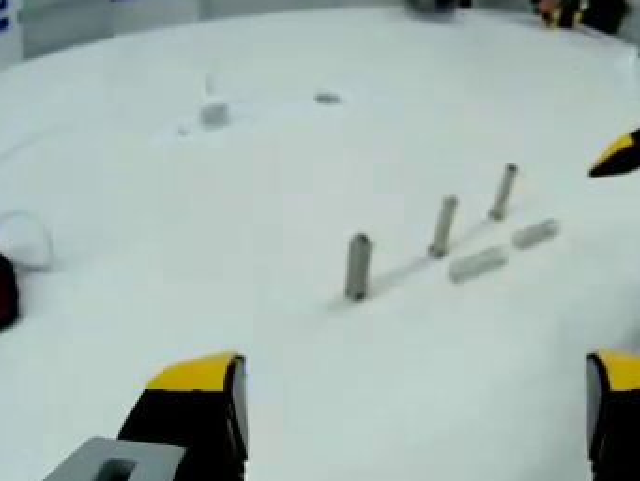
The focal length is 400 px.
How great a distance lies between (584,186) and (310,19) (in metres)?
0.800

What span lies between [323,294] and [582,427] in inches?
8.22

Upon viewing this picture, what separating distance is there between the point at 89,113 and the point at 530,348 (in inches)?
24.34

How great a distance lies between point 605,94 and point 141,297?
888 millimetres

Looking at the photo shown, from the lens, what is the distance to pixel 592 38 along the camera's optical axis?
113.1 cm

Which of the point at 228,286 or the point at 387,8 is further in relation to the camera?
the point at 387,8

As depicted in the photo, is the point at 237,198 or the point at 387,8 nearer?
the point at 237,198

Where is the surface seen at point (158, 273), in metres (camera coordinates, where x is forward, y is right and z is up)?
(0.308, -0.133, -0.030)

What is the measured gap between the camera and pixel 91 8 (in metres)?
1.346

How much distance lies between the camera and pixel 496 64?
71.6 centimetres

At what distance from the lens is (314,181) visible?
0.399 metres

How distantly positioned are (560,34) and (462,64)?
0.757 m

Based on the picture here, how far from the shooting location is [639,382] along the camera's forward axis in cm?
7.2

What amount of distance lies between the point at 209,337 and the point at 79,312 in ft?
0.376

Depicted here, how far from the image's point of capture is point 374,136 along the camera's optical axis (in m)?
0.469

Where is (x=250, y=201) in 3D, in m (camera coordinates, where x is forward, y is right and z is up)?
(0.374, -0.066, 0.035)

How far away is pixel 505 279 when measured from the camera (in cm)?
30.4

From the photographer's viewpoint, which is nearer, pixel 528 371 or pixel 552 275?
pixel 528 371

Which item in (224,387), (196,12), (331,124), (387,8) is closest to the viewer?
(224,387)

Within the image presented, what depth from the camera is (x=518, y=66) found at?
0.718 meters

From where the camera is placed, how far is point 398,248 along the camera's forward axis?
1.090ft

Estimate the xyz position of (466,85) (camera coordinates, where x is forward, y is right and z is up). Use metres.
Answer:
(0.610, 0.246, 0.264)

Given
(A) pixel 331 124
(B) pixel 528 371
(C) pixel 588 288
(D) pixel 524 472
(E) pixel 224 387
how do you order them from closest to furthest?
(E) pixel 224 387 < (D) pixel 524 472 < (B) pixel 528 371 < (C) pixel 588 288 < (A) pixel 331 124
